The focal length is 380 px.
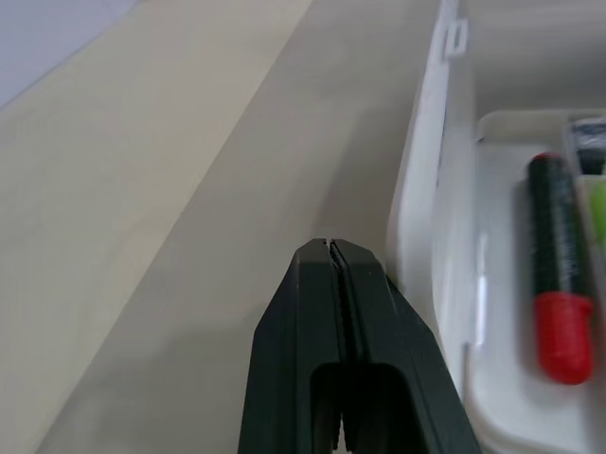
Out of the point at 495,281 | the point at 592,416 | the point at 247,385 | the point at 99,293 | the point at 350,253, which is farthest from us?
the point at 99,293

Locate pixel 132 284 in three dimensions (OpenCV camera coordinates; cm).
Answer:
(-10.7, 3.6, 23.4)

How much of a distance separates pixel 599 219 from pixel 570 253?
27mm

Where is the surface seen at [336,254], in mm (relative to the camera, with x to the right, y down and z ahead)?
(8, 6, 84)

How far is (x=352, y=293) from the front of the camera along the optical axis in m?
0.068

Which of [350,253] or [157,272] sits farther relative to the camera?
[157,272]

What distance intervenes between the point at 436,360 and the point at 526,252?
144 millimetres

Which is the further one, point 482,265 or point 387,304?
point 482,265

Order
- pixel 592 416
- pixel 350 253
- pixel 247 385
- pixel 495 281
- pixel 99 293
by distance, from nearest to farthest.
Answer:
pixel 247 385 → pixel 350 253 → pixel 592 416 → pixel 495 281 → pixel 99 293

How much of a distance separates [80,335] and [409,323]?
0.215m

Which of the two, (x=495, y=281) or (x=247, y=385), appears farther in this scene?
(x=495, y=281)

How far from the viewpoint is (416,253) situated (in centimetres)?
8.2

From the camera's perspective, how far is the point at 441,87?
0.124 m

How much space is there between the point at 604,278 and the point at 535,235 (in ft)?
0.101

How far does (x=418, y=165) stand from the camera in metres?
0.096

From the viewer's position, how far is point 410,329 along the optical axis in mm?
63

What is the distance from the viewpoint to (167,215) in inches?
10.69

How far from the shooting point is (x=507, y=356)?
149mm

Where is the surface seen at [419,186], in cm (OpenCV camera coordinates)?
(2.9, -1.0, 9.1)

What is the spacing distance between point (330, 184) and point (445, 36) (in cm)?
12.0

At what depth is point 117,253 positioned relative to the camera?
256mm

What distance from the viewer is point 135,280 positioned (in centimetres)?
23.5

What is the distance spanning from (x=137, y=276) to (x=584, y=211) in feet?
0.819
